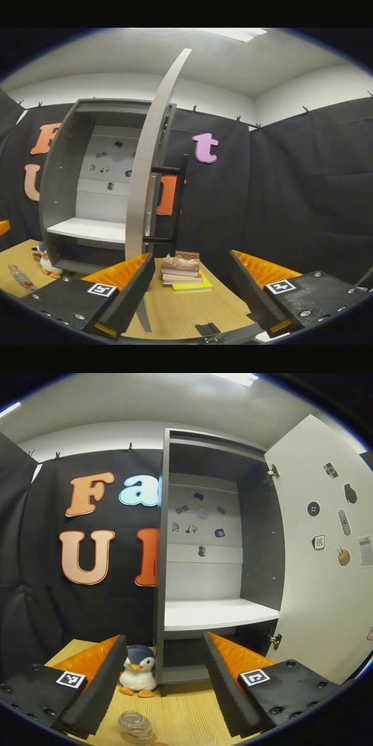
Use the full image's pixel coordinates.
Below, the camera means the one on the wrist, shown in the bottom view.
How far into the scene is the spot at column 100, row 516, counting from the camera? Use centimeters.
75.3 cm

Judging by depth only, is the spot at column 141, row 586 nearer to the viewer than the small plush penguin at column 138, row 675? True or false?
false

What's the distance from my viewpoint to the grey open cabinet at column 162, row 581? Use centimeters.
33.2 cm

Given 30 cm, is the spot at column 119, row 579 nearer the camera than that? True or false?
false

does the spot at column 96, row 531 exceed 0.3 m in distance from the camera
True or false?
true

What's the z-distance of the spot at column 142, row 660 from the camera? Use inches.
14.4 in

